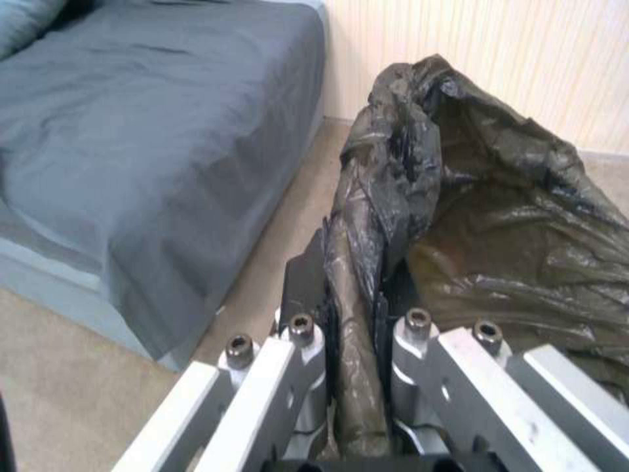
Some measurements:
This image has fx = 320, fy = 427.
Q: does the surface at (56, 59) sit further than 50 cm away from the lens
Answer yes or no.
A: yes
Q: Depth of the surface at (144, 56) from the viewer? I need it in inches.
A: 26.8 in
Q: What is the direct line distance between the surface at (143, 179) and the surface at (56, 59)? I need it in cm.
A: 51.4 cm
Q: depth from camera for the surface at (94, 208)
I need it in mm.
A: 382 mm
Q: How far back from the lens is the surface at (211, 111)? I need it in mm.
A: 518 mm
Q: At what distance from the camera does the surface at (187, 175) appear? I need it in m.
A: 0.447 m
